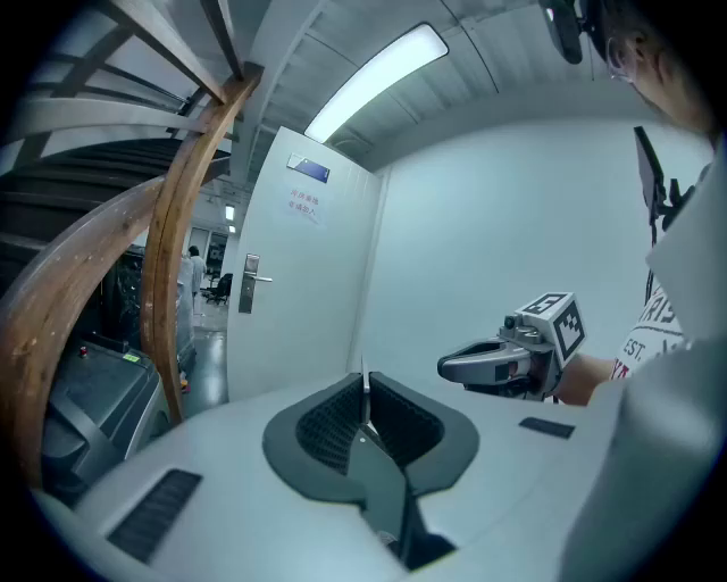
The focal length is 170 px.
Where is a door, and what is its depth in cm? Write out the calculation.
Position in the image: (297, 283)
Endpoints: (236, 259), (364, 283)
Size in pixels = sqrt((364 - 236)^2 + (283 - 259)^2) = 130 px
Actual size ≈ 83.6 cm
Distance from the camera = focal length * actual size / size in pixels = 170 * 83.6 / 130 = 109.3 cm
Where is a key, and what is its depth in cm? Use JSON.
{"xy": [365, 392], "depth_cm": 9.7}
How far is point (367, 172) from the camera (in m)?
1.14
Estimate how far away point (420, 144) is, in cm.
97.0
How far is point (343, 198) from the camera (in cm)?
107.8
